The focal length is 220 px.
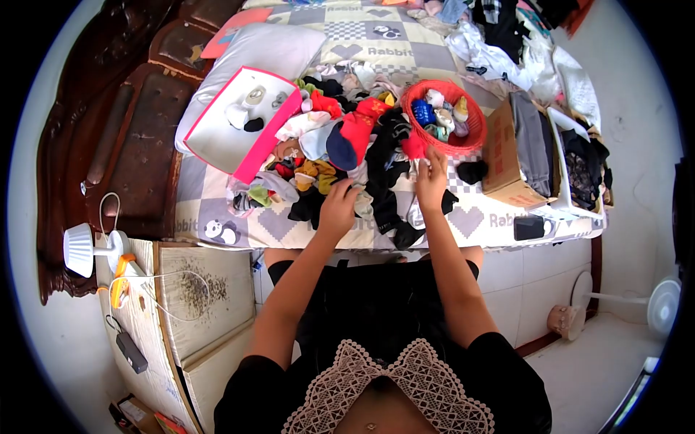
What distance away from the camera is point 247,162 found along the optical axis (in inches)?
20.70

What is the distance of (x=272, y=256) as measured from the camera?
642 mm

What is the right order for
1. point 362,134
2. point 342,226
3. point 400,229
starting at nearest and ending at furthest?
point 342,226 < point 362,134 < point 400,229

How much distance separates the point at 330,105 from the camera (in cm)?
58.7

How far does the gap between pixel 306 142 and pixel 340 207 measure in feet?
0.725

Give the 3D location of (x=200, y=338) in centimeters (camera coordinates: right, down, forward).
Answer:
(-47.2, 39.8, 51.3)

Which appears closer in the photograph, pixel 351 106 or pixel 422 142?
pixel 422 142

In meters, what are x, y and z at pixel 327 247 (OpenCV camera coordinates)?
(-0.045, 0.069, 0.467)

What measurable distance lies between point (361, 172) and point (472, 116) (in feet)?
1.468

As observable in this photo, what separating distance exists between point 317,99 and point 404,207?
0.413 m

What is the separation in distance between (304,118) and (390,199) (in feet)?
1.087

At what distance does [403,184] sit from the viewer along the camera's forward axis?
0.635 meters

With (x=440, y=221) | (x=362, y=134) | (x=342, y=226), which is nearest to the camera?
(x=440, y=221)

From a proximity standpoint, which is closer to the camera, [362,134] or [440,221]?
[440,221]

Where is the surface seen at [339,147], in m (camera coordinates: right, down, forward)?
(-0.023, -0.164, 0.532)

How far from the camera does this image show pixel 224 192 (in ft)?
2.089

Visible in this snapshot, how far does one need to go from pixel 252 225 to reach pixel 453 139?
708 mm

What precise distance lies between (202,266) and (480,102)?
116.8 centimetres

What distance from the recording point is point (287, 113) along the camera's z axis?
0.558 meters

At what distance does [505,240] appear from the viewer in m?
0.620

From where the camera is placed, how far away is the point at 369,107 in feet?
1.948

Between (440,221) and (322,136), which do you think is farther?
(322,136)

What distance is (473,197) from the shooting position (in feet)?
2.077
